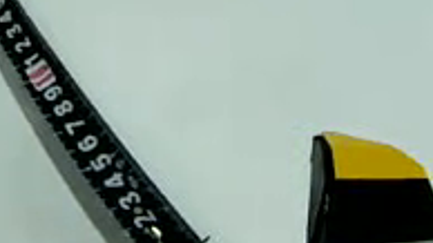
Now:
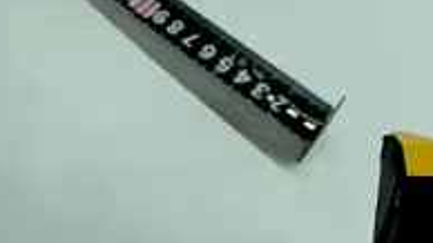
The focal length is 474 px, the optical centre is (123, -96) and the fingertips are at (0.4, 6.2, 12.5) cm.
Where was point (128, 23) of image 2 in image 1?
[20, 91]
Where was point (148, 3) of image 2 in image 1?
[44, 74]
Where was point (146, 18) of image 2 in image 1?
[37, 92]
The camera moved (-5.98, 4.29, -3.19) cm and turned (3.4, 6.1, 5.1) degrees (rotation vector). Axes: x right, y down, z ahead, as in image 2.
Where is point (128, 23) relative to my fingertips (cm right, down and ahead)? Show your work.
Same point in image 1: (20, 91)
Lens distortion: significant, but it mostly cancels in the depth
Without the rotation = (20, 91) rotated by (-3.4, -6.1, -5.1) degrees = (-18, 141)
Parallax in x = -18 - 128 = -146 px
Pixels from centre = -18 - 123 = -141 px
Depth = (focal length * move right - pixels from centre * move ahead) / parallax = (474 * (-5.98) - (-141) * (-3.19)) / (-146) = (-2834.52 - 449.79) / (-146) = -3284.31 / (-146) = 22.5 cm
Right of the camera ≈ 0.3 cm
Down from the camera ≈ 5.8 cm
Offset = (right, down, depth) - fingertips = (0.3, 5.8, 22.5) - (0.4, 6.2, 12.5) = (-0.1, -0.4, 10.0) cm
If I closed now, would that point be between the fingertips? no
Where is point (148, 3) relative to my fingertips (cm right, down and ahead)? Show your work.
Same point in image 1: (44, 74)
Lens distortion: significant, but it mostly cancels in the depth
Without the rotation = (44, 74) rotated by (-3.4, -6.1, -5.1) degrees = (6, 120)
Parallax in x = 6 - 148 = -142 px
Pixels from centre = 6 - 123 = -117 px
Depth = (focal length * move right - pixels from centre * move ahead) / parallax = (474 * (-5.98) - (-117) * (-3.19)) / (-142) = (-2834.52 - 373.23) / (-142) = -3207.75 / (-142) = 22.6 cm
Right of the camera = (x - centre x) * depth / focal length = (148 - 123) * 22.6 / 474 = 1.2 cm
Down from the camera = (y - centre y) * depth / focal length = (3 - (-96)) * 22.6 / 474 = 4.7 cm
Offset = (right, down, depth) - fingertips = (1.2, 4.7, 22.6) - (0.4, 6.2, 12.5) = (0.8, -1.5, 10.1) cm
If I closed now, would that point be between the fingertips? no
